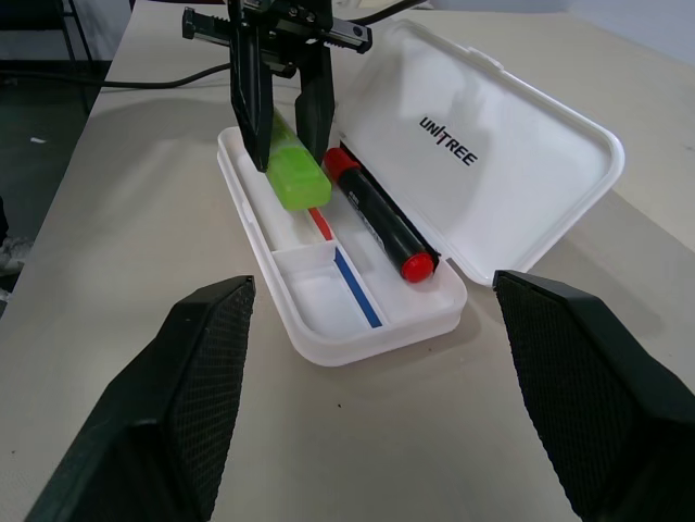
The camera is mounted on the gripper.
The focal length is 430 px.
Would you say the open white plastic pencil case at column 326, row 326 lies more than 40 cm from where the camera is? No
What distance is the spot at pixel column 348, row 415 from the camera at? 17.0 cm
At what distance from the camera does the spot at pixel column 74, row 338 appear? 18.8 cm
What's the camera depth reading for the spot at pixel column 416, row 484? 15.1 cm
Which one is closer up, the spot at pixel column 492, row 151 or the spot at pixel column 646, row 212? The spot at pixel column 492, row 151
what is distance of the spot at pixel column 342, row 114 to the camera 31.7 cm
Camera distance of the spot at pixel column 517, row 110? 21.4 cm
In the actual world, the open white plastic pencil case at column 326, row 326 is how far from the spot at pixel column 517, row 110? 14.3 cm
